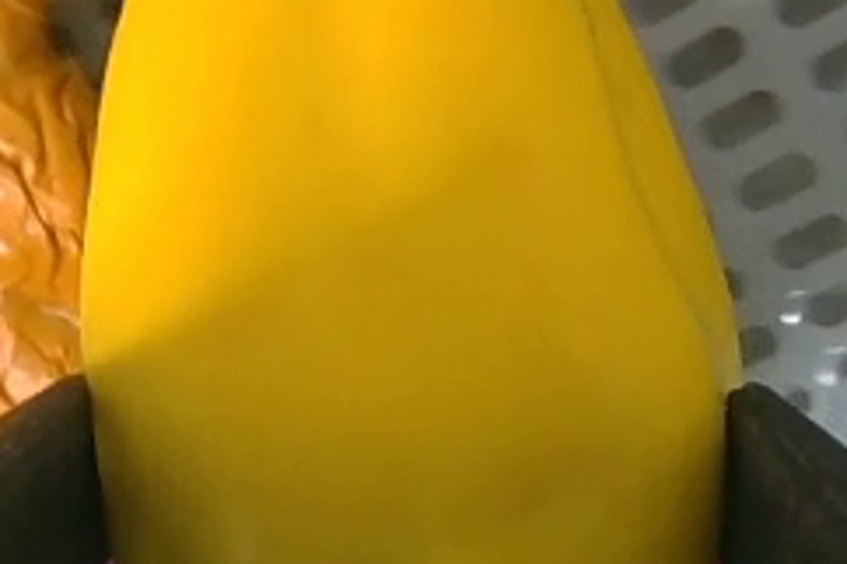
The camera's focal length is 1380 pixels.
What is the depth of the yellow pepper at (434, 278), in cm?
13.1
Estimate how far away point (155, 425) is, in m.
0.122
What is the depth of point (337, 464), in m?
0.120
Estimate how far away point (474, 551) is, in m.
0.121
